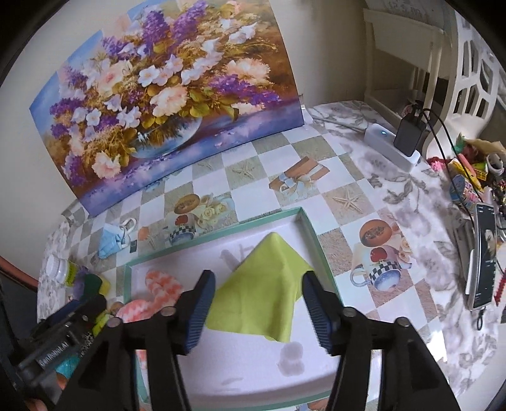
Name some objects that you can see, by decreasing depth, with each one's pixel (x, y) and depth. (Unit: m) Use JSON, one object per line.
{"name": "blue face mask", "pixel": [114, 239], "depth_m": 0.294}
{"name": "white power strip", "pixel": [377, 136], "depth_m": 0.285}
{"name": "green cloth", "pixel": [259, 297], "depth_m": 0.217}
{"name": "white tray", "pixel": [225, 370], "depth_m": 0.189}

